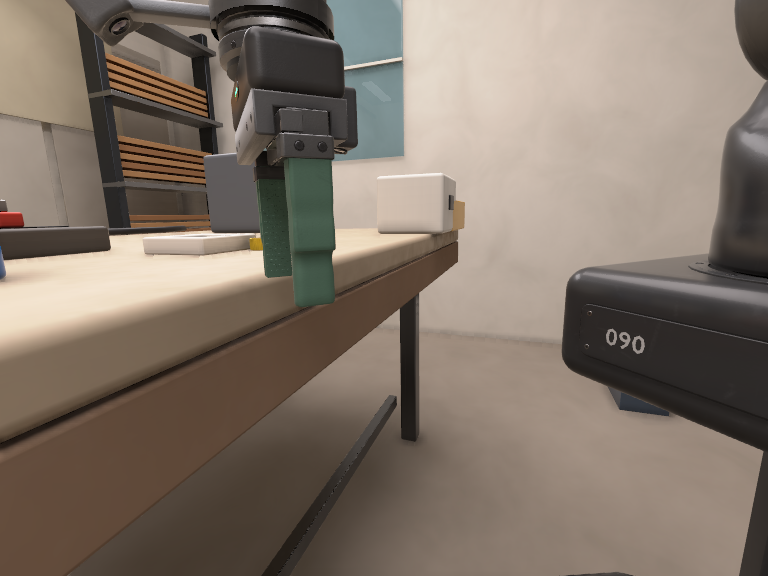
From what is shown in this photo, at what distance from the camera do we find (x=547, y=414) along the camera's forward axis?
1.576 metres

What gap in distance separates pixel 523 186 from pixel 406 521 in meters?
1.996

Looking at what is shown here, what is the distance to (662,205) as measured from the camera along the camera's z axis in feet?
6.870

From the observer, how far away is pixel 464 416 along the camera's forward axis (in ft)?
5.163

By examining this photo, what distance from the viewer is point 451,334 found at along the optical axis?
2656 millimetres

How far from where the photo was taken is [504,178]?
7.694ft

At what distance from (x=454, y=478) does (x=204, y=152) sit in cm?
281.0

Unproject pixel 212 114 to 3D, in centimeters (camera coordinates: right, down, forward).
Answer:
(-132.4, -133.9, 284.0)

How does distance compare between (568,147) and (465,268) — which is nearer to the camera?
(568,147)

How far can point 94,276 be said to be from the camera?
322 mm

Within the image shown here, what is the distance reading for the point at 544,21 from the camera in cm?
211.9

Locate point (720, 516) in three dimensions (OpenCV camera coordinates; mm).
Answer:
(946, 642, 1035)

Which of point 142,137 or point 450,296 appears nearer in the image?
point 450,296

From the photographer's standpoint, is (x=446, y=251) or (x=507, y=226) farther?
(x=507, y=226)

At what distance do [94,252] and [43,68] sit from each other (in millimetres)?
2624

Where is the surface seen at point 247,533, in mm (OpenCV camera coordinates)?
(-375, 674, 1010)

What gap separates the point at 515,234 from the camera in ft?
7.826

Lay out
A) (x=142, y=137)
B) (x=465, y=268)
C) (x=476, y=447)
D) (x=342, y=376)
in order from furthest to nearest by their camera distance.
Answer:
(x=142, y=137) → (x=465, y=268) → (x=342, y=376) → (x=476, y=447)

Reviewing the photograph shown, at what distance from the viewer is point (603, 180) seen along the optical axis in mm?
2167

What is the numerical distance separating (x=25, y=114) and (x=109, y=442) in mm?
2966

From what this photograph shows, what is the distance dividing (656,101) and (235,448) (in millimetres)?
2693

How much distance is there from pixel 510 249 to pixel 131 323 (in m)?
2.423

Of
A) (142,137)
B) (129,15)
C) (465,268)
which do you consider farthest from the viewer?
(142,137)
